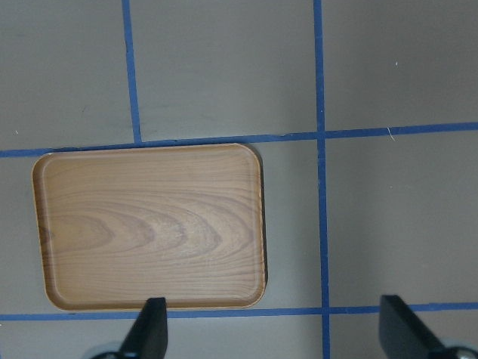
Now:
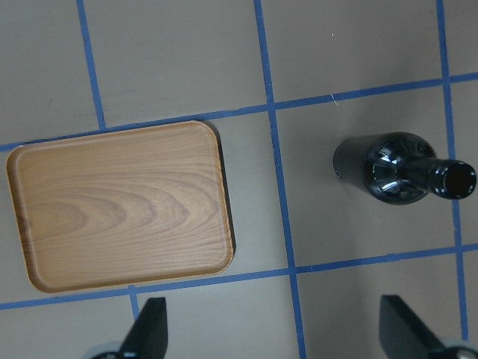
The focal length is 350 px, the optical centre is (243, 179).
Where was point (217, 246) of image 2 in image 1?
[247, 277]
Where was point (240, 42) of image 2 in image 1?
[294, 63]
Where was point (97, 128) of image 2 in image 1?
[132, 141]
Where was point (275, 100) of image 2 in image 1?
[326, 129]
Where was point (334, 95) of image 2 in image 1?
[390, 129]
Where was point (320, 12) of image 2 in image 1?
[385, 38]
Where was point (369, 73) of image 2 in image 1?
[432, 109]
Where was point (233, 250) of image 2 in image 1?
[265, 284]
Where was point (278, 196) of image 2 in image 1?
[318, 231]
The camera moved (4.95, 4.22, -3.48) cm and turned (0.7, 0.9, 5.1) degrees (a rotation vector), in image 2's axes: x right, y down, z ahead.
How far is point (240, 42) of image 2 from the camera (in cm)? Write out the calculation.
Match in image 1: (294, 63)
Lens distortion: small
With the camera's turn undone = (294, 63) rotated by (-0.7, -0.9, -5.1) degrees = (278, 64)
Parallax in x = 278 - 240 = 38 px
Pixels from centre = 278 - 243 = 35 px
Depth = (focal length · move right - pixels from centre · move ahead) / parallax = (350 · 4.95 - 35 · (-3.48)) / 38 = (1732.5 - (-121.8)) / 38 = 1854.3 / 38 = 48.8 cm
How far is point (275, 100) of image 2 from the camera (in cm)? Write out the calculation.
Match in image 1: (326, 129)
Lens distortion: small
With the camera's turn undone = (326, 129) rotated by (-0.7, -0.9, -5.1) degrees = (316, 127)
Parallax in x = 316 - 275 = 41 px
Pixels from centre = 316 - 243 = 73 px
Depth = (focal length · move right - pixels from centre · move ahead) / parallax = (350 · 4.95 - 73 · (-3.48)) / 41 = (1732.5 - (-254.04)) / 41 = 1986.54 / 41 = 48.5 cm
